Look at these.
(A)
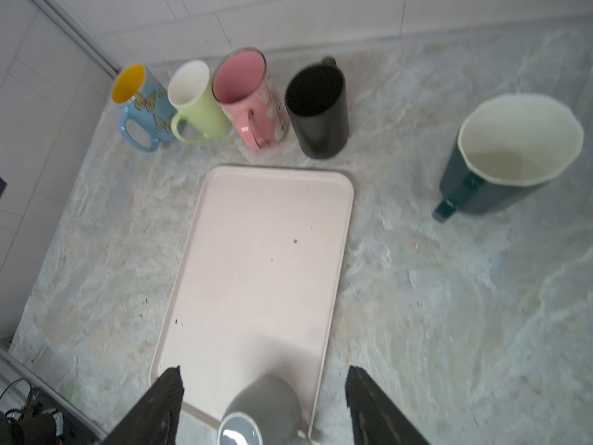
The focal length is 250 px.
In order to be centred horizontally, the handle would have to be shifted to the left.
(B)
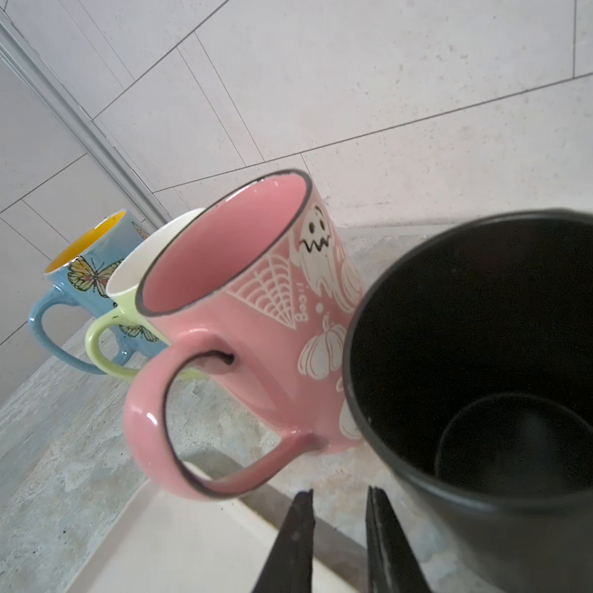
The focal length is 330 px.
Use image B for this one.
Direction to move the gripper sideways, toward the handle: left.
